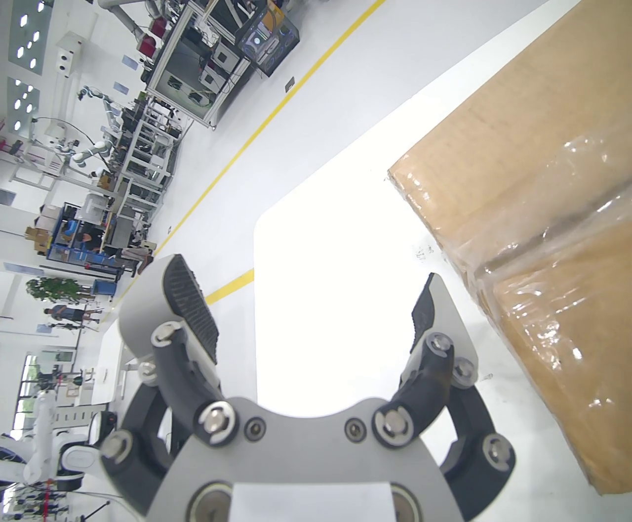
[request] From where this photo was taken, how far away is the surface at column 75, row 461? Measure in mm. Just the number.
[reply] 1202
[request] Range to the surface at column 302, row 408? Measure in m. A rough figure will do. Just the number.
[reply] 0.41
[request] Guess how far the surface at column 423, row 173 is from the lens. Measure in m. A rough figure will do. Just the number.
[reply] 0.19
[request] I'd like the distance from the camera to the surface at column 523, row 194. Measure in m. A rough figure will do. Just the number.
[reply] 0.14
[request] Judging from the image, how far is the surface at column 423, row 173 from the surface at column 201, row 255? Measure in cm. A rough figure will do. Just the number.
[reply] 242
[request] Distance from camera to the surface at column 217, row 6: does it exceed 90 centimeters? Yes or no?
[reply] yes
